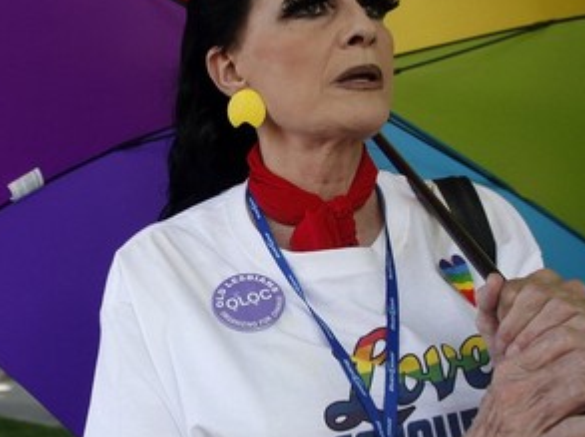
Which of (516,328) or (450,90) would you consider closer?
(516,328)

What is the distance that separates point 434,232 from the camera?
1621mm

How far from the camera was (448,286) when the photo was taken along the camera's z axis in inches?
60.0

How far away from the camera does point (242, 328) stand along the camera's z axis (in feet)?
4.42

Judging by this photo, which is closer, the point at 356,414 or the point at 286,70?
the point at 356,414

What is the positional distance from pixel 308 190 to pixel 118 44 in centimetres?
63

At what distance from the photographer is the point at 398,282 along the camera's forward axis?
1.50m

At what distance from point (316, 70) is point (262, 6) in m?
0.16

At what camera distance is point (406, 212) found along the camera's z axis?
1622 mm

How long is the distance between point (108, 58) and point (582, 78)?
1060 millimetres

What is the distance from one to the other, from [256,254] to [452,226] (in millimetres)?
348

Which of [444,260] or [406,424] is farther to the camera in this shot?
[444,260]

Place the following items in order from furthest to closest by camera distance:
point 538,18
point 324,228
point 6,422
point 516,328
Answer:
point 6,422, point 538,18, point 324,228, point 516,328

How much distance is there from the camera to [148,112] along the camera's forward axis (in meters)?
1.99

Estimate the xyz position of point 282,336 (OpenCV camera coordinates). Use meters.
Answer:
(-0.02, 0.18, 1.34)

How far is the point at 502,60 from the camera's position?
1.98 m

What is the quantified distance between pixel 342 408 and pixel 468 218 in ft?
1.54

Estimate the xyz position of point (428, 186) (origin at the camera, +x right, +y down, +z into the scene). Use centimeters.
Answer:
(25, -6, 163)

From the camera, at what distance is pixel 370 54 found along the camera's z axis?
154cm

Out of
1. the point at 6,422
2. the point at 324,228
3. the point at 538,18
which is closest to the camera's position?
the point at 324,228

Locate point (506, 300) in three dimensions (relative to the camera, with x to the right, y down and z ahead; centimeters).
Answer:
(31, 12, 126)

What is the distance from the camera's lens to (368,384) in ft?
4.38

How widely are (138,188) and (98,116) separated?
0.19m
